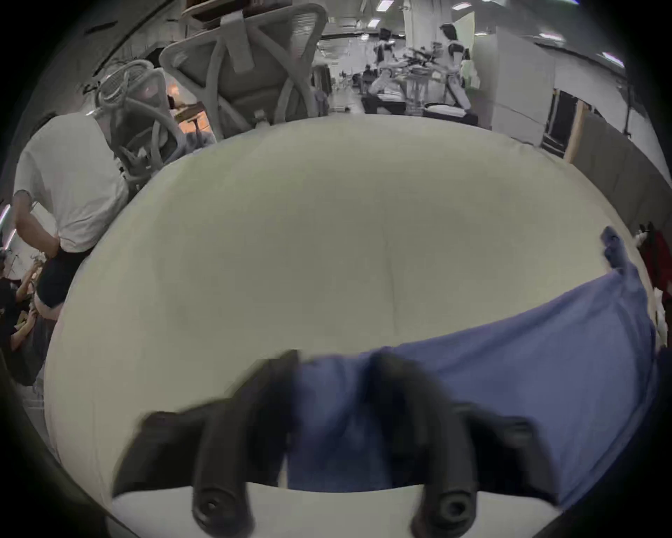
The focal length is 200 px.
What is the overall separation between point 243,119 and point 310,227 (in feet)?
2.34

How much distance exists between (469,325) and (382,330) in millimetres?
65

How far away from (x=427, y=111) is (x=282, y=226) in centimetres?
272.1

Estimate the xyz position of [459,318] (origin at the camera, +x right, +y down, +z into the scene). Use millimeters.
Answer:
(89, 36, 124)

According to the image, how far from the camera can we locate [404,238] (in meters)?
0.17

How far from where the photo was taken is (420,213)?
195 millimetres

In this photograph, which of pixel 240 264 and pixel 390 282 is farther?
pixel 240 264

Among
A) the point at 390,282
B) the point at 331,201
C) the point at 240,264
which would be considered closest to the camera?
the point at 390,282

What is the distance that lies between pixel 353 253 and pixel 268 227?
0.10m

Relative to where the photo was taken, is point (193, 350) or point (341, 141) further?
point (341, 141)

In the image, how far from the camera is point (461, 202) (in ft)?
0.67

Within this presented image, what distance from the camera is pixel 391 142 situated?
342mm

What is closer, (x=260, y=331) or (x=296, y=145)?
(x=260, y=331)

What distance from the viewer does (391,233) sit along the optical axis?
0.18 metres

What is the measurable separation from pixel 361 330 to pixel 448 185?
23.0cm

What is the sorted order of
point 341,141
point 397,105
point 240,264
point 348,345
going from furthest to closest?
1. point 397,105
2. point 341,141
3. point 240,264
4. point 348,345

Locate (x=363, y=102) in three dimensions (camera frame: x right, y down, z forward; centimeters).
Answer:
(41.7, -261.1, 238.8)

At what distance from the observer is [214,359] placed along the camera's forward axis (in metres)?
0.12

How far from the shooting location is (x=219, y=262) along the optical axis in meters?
0.18

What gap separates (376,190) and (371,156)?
0.12m

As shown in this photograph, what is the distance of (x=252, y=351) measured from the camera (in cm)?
12.5

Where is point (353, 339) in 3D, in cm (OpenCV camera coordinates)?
(1.1, 4.6, 12.6)

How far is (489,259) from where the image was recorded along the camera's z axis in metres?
0.15
